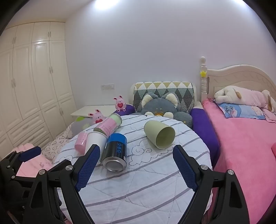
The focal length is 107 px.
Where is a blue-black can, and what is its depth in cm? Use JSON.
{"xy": [116, 153], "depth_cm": 25.8}
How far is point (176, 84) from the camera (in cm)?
106.0
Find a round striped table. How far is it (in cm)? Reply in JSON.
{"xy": [147, 181], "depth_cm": 22.9}
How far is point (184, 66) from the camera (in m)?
1.016
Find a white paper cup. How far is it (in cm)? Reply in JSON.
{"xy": [94, 139], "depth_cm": 30.5}
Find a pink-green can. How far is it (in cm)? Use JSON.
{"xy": [108, 126], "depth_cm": 41.8}
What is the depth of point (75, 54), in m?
1.464
